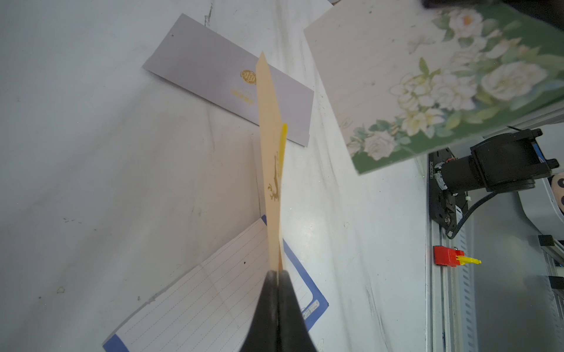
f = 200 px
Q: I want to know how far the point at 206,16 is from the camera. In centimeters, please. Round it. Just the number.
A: 29
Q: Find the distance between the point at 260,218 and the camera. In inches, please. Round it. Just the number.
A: 9
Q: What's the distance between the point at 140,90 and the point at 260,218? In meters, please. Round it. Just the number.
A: 0.19
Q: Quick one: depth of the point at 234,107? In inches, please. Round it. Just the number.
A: 10
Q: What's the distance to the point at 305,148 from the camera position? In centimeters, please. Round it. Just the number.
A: 30
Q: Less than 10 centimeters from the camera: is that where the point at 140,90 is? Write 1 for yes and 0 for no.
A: 0
